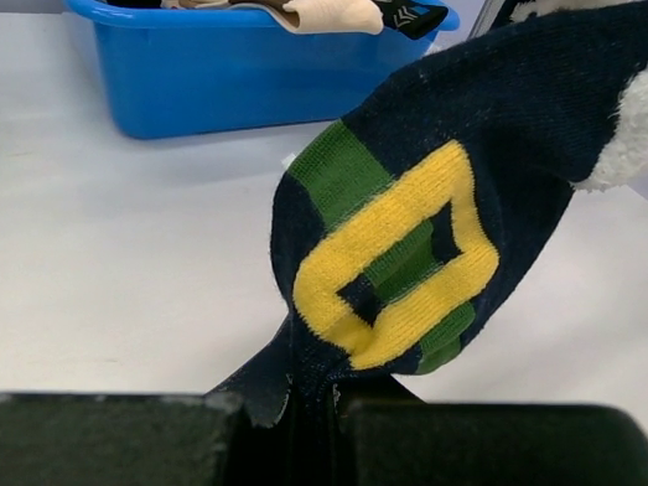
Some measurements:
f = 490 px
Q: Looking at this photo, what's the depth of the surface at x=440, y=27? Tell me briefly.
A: Roughly 50.2 centimetres.
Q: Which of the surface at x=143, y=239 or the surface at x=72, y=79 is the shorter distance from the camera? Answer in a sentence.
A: That's the surface at x=143, y=239.
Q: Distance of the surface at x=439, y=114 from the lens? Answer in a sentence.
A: The camera is 8.5 centimetres from the surface at x=439, y=114.
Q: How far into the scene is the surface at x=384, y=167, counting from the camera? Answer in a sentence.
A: The camera is 8.5 centimetres from the surface at x=384, y=167.
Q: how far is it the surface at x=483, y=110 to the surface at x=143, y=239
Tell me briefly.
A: Looks like 32.1 centimetres.
